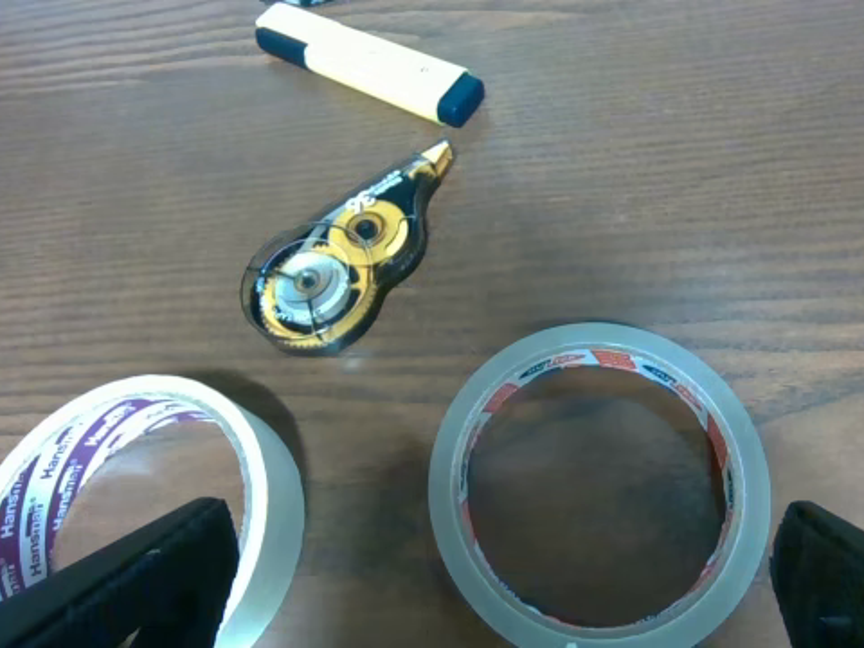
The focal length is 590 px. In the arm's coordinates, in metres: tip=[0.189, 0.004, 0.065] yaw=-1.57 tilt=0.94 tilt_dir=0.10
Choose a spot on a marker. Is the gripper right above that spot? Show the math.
Marker: pixel (371, 60)
Spot straight below the gripper: (528, 572)
Gap right in the image ≈ -0.064 m
Gap up in the image ≈ 0.202 m
Image right, in the arm's axes = (cos(yaw), sin(yaw)) = (cos(-1.57), sin(-1.57)) = (0.001, -1.000)
Image up, in the arm's axes = (-sin(yaw), cos(yaw)) = (1.000, 0.001)
Move = gap right * image right + gap up * image up = -0.064 * (0.001, -1.000) + 0.202 * (1.000, 0.001) = (0.202, 0.064) m
Goal = tip + move = (0.189, 0.004) + (0.202, 0.064) = (0.391, 0.068) m
Length of the move = sqrt(0.202^2 + 0.064^2) = 0.212 m
Lined up (within 0.02 m)? 0.212 >= 0.02, so no
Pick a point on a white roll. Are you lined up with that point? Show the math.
White roll: pixel (155, 400)
Spot straight below the gripper: (528, 572)
Gap right in the image ≈ -0.114 m
Gap up in the image ≈ 0.047 m
Image right, in the arm's axes = (cos(yaw), sin(yaw)) = (cos(-1.57), sin(-1.57)) = (0.001, -1.000)
Image up, in the arm's axes = (-sin(yaw), cos(yaw)) = (1.000, 0.001)
Move = gap right * image right + gap up * image up = -0.114 * (0.001, -1.000) + 0.047 * (1.000, 0.001) = (0.047, 0.114) m
Goal = tip + move = (0.189, 0.004) + (0.047, 0.114) = (0.236, 0.118) m
Length of the move = sqrt(0.047^2 + 0.114^2) = 0.123 m
Lined up (within 0.02 m)? 0.123 >= 0.02, so no
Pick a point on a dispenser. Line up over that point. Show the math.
Dispenser: pixel (337, 270)
Spot straight below the gripper: (528, 572)
Gap right in the image ≈ -0.065 m
Gap up in the image ≈ 0.097 m
Image right, in the arm's axes = (cos(yaw), sin(yaw)) = (cos(-1.57), sin(-1.57)) = (0.001, -1.000)
Image up, in the arm's axes = (-sin(yaw), cos(yaw)) = (1.000, 0.001)
Move = gap right * image right + gap up * image up = -0.065 * (0.001, -1.000) + 0.097 * (1.000, 0.001) = (0.097, 0.065) m
Goal = tip + move = (0.189, 0.004) + (0.097, 0.065) = (0.286, 0.069) m
Length of the move = sqrt(0.097^2 + 0.065^2) = 0.117 m
Lined up to begin with (within 0.02 m)? 0.117 >= 0.02, so no
